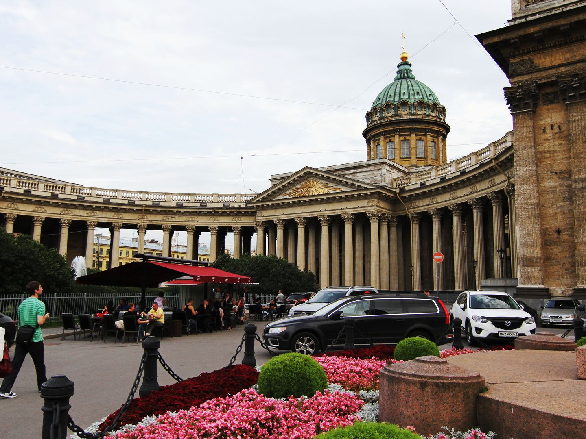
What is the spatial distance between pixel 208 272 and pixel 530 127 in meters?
15.9

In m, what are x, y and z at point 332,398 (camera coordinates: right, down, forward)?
(0.50, 2.27, 6.59)

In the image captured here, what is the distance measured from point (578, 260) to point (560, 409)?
19.7m

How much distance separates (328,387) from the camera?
25.2 ft

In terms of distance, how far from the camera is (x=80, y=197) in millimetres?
50153

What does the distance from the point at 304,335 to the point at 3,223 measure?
44155 mm

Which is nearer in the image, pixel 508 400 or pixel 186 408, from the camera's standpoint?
pixel 508 400

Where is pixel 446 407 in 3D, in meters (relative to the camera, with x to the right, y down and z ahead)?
(1.44, 1.77, 4.90)

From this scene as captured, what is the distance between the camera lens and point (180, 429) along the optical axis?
578 centimetres

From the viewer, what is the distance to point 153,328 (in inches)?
690

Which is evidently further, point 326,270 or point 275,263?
point 326,270

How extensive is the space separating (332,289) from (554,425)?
64.5 feet

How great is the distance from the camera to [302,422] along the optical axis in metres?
5.90

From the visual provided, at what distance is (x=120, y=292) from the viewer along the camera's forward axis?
1317 inches

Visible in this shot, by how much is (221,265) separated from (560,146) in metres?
26.3

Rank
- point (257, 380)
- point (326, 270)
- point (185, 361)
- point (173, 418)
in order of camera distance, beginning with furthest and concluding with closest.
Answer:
point (326, 270) > point (185, 361) > point (257, 380) > point (173, 418)

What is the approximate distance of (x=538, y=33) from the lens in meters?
23.2

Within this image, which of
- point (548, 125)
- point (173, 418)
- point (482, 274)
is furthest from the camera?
point (482, 274)

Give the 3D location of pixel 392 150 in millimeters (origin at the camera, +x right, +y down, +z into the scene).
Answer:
(11765, -8206, 61707)

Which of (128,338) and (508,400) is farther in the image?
(128,338)

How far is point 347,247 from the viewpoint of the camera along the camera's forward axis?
48.5 metres

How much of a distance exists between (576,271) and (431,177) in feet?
80.7

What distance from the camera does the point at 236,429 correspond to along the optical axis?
18.8 feet
